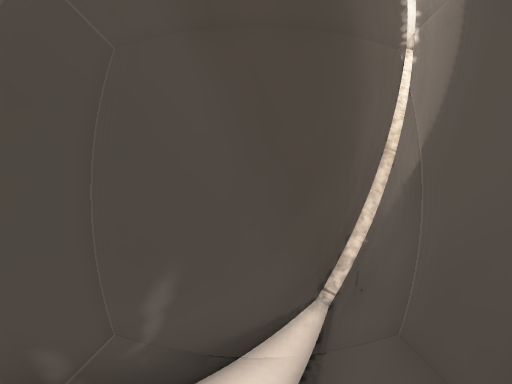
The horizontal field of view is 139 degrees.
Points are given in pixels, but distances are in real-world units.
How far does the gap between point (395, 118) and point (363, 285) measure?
1.470 m

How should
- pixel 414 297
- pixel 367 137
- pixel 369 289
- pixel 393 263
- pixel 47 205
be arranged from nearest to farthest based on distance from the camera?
pixel 47 205
pixel 414 297
pixel 393 263
pixel 369 289
pixel 367 137

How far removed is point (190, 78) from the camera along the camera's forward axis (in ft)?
0.143

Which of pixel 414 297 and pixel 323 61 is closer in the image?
pixel 414 297

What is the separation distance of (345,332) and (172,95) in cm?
22.3

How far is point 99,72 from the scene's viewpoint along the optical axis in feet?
0.088

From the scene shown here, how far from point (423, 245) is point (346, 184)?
197 millimetres

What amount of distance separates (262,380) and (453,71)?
338mm

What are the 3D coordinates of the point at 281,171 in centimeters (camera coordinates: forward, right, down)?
(9.9, 1.2, -1.0)

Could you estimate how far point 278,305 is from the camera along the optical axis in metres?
0.224

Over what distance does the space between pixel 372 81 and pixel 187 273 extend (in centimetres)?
28.6

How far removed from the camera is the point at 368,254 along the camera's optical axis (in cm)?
37.9

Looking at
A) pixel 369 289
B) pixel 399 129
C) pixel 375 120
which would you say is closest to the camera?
pixel 369 289

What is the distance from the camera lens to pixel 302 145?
0.352 feet

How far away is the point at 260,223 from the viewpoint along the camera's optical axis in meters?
0.101

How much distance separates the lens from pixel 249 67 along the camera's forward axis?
57 millimetres

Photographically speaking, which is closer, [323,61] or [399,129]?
[323,61]

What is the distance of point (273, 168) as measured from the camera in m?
0.091

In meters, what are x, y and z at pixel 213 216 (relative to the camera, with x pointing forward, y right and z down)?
(0.071, -0.014, 0.008)

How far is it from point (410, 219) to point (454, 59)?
0.131m

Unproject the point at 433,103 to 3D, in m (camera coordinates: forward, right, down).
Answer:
(0.155, 0.190, -0.095)

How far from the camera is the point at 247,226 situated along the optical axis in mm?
92
